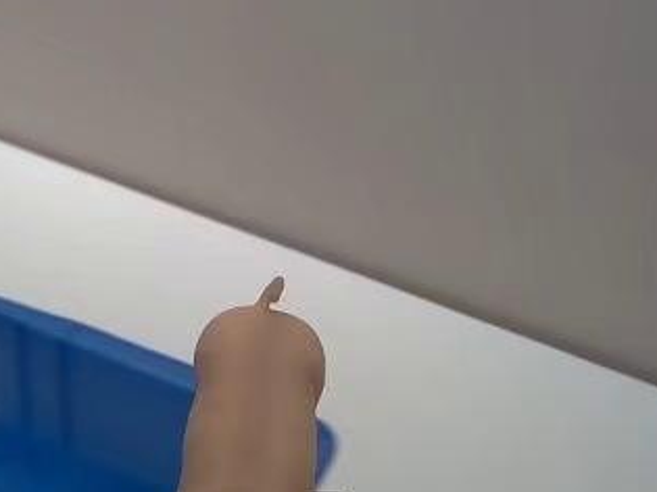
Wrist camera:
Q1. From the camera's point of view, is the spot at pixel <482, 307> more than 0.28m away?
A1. Yes

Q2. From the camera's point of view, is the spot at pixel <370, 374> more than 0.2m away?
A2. Yes

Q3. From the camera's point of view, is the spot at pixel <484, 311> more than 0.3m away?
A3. Yes

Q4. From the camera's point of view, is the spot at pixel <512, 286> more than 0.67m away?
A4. No

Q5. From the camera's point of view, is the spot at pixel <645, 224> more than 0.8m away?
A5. No

